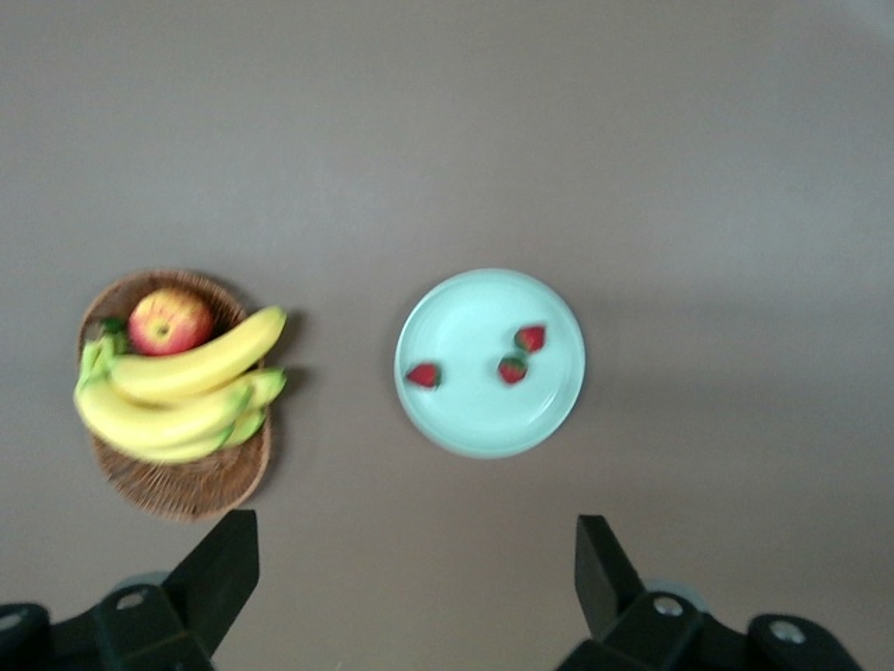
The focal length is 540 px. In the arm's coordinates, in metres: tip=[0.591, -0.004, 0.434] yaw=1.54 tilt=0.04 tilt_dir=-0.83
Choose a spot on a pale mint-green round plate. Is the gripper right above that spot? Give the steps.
Pale mint-green round plate: at (461, 327)
Where the gripper would land: (454, 351)
Error right in the picture ≈ 0.008 m
Error up in the picture ≈ 0.026 m
Picture right, in the arm's axes = (cos(yaw), sin(yaw)) = (cos(1.54), sin(1.54)) = (0.031, 1.000)
Picture up, in the arm's axes = (-sin(yaw), cos(yaw)) = (-1.000, 0.031)
Move = error right · picture right + error up · picture up = 0.008 · (0.031, 1.000) + 0.026 · (-1.000, 0.031) = (-0.026, 0.009) m
New position = tip + move = (0.591, -0.004) + (-0.026, 0.009) = (0.565, 0.005) m
Distance to move = √((-0.026)² + 0.009²) = 0.028 m
Lined up (within 0.02 m)? 0.028 ≥ 0.02, so no
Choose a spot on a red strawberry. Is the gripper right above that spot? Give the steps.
Red strawberry: at (426, 373)
Where the gripper would land: (454, 351)
Error right in the picture ≈ -0.029 m
Error up in the picture ≈ -0.021 m
Picture right, in the arm's axes = (cos(yaw), sin(yaw)) = (cos(1.54), sin(1.54)) = (0.031, 1.000)
Picture up, in the arm's axes = (-sin(yaw), cos(yaw)) = (-1.000, 0.031)
Move = error right · picture right + error up · picture up = -0.029 · (0.031, 1.000) + (-0.021) · (-1.000, 0.031) = (0.020, -0.030) m
New position = tip + move = (0.591, -0.004) + (0.020, -0.030) = (0.611, -0.034) m
Distance to move = √(0.020² + (-0.030)²) = 0.036 m
Lined up (within 0.02 m)? 0.036 ≥ 0.02, so no
